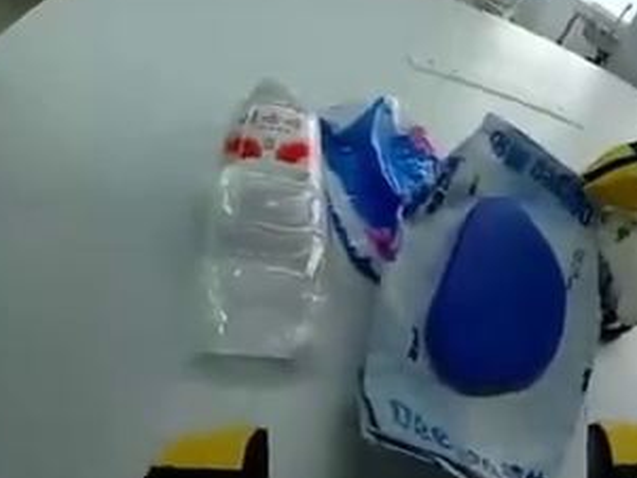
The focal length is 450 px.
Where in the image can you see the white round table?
[34, 345]

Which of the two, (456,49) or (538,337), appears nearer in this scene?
(538,337)

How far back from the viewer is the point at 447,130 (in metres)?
0.395

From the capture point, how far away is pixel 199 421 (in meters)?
0.161

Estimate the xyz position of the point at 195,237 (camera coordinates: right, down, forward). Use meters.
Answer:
(-0.064, 0.000, 0.226)

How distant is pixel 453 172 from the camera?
231mm

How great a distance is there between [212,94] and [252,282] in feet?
0.667

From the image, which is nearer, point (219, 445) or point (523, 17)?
point (219, 445)

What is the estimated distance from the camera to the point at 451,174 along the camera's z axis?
0.230m

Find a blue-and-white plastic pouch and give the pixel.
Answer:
(483,320)

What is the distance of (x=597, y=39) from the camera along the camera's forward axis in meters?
2.462

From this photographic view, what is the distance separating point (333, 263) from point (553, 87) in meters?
0.634

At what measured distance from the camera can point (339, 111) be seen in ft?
1.154

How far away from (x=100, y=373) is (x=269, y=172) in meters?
0.111

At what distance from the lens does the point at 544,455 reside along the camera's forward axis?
168mm

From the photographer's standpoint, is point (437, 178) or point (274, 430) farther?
point (437, 178)

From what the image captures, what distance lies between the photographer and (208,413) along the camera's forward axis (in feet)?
0.540

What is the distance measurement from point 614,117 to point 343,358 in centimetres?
78.4

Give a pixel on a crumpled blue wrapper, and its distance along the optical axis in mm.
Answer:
[377,170], 292 mm

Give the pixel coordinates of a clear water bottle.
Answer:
(265, 240)

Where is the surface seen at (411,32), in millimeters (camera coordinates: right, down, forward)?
(123, -300, 591)
